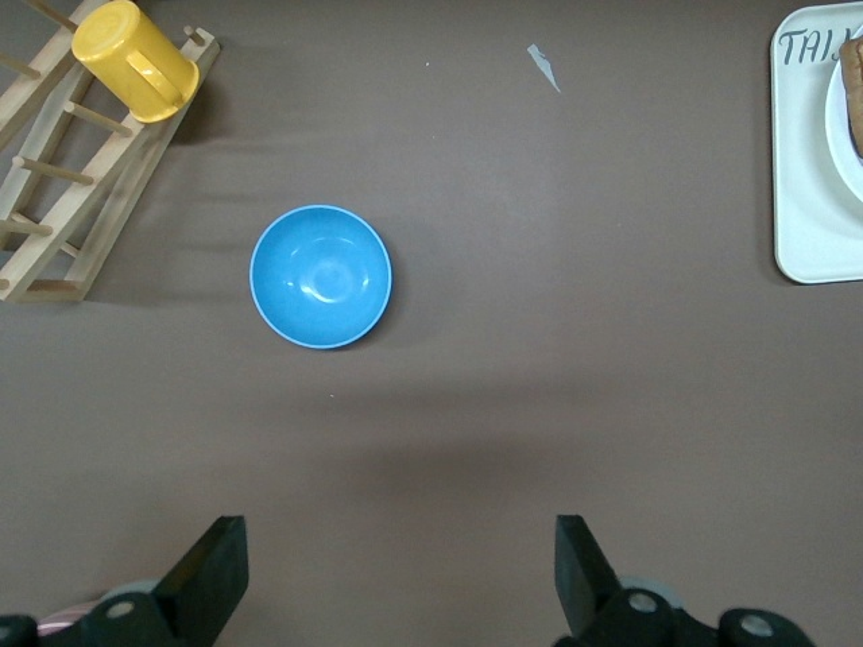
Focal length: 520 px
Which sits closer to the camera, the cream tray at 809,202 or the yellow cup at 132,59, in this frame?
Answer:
the yellow cup
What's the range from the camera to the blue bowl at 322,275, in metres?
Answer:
around 0.536 metres
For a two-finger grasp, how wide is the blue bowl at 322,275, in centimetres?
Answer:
around 13.8 centimetres
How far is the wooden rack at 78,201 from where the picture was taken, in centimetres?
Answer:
around 48.8 centimetres
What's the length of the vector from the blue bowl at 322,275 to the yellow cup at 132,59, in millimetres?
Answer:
around 242 millimetres
